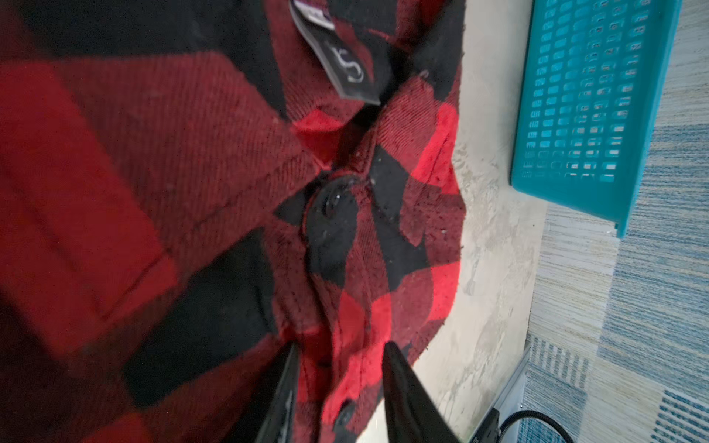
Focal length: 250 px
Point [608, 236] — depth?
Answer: about 17.7 inches
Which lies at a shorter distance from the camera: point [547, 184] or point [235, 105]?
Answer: point [235, 105]
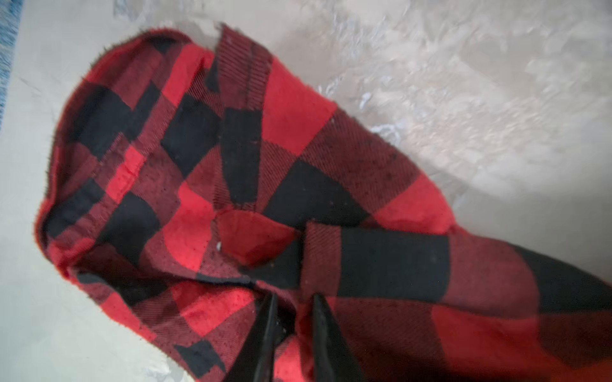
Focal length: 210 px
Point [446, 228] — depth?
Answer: about 4.2 inches
